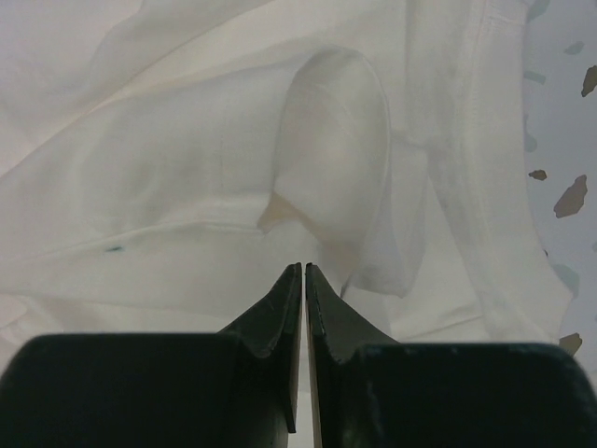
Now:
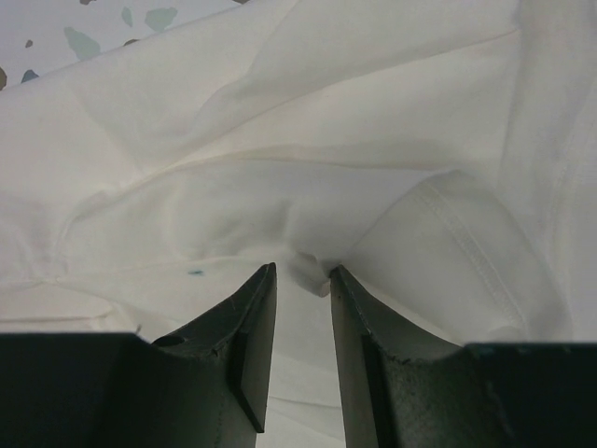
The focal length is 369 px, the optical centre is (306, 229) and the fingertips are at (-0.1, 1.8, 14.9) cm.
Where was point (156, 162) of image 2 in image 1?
[49, 127]
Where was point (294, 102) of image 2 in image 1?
[195, 40]
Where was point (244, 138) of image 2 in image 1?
[149, 86]
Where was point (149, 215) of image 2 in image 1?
[51, 187]
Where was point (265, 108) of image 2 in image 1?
[165, 49]
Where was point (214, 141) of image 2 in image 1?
[114, 92]
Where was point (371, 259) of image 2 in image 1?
[293, 200]
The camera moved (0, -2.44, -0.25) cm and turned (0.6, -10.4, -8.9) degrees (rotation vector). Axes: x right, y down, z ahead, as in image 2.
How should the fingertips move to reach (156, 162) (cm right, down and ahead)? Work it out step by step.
Match in image 1: (49, 127)
Lens distortion: small
With the camera's turn undone = (49, 127) rotated by (-0.6, 10.4, 8.9) degrees = (155, 111)
Parallax in y = 111 − 162 = -51 px
Pixels from centre = 111 − 229 = -118 px
Depth = (focal length × move down − pixels from centre × move ahead) ÷ parallax = (369 × (-2.44) − (-118) × (-0.25)) ÷ (-51) = (-900.36 − 29.5) ÷ (-51) = -929.86 ÷ (-51) = 18.2 cm
Right of the camera = (x − centre x) × depth ÷ focal length = (156 − 306) × 18.2 ÷ 369 = -7.4 cm
Down from the camera = (y − centre y) × depth ÷ focal length = (162 − 229) × 18.2 ÷ 369 = -3.3 cm
Offset = (right, down, depth) − fingertips = (-7.4, -3.3, 18.2) − (-0.1, 1.8, 14.9) = (-7.3, -5.1, 3.3) cm
Between the fingers? no
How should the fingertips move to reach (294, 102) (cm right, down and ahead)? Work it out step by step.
Match in image 1: (195, 40)
Lens distortion: small
With the camera's turn undone = (195, 40) rotated by (-0.6, 10.4, 8.9) degrees = (294, 41)
Parallax in y = 41 − 102 = -61 px
Pixels from centre = 41 − 229 = -188 px
Depth = (focal length × move down − pixels from centre × move ahead) ÷ parallax = (369 × (-2.44) − (-188) × (-0.25)) ÷ (-61) = (-900.36 − 47) ÷ (-61) = -947.36 ÷ (-61) = 15.5 cm
Right of the camera = (x − centre x) × depth ÷ focal length = (294 − 306) × 15.5 ÷ 369 = -0.5 cm
Down from the camera = (y − centre y) × depth ÷ focal length = (102 − 229) × 15.5 ÷ 369 = -5.3 cm
Offset = (right, down, depth) − fingertips = (-0.5, -5.3, 15.5) − (-0.1, 1.8, 14.9) = (-0.4, -7.1, 0.6) cm
Between the fingers? no
